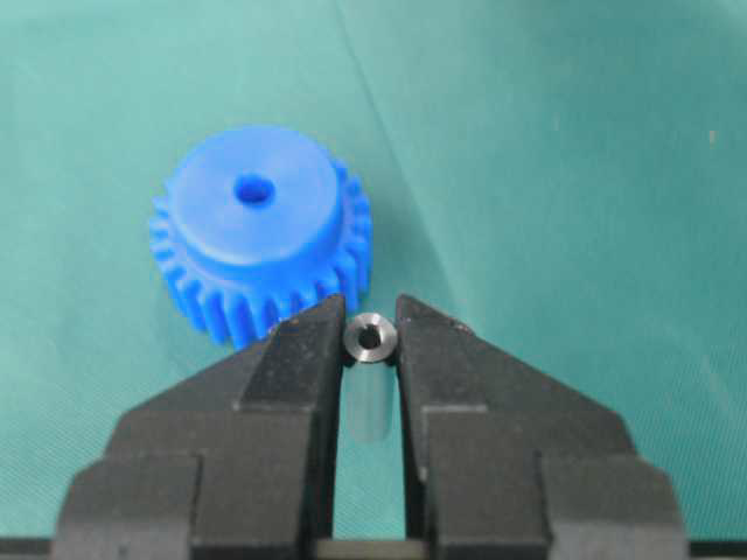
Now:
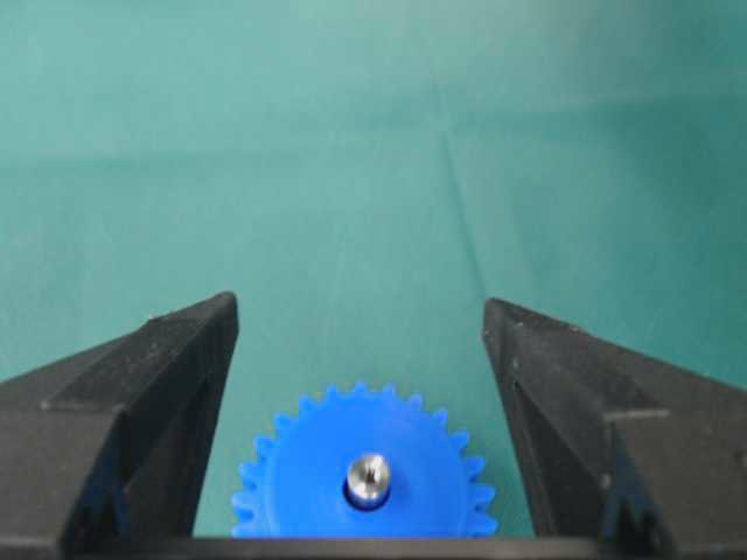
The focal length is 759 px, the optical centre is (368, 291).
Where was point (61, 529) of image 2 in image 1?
on the gripper
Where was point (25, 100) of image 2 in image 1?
out of view
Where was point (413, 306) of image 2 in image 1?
[306, 103]
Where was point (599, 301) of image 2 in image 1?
[466, 85]
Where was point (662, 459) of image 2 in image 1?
on the gripper
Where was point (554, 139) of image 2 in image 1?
out of view
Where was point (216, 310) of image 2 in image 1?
on the gripper
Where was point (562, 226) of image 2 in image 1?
[433, 33]
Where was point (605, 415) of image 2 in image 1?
on the gripper
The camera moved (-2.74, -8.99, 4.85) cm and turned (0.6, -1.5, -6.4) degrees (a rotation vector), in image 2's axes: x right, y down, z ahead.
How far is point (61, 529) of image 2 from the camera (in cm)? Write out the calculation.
Same point in image 1: it moves with the camera, so can't triangulate
Estimated depth ~ 8.0 cm
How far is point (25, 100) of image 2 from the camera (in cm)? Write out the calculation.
Same point in image 1: out of view, so can't triangulate
Estimated depth ~ 34.9 cm
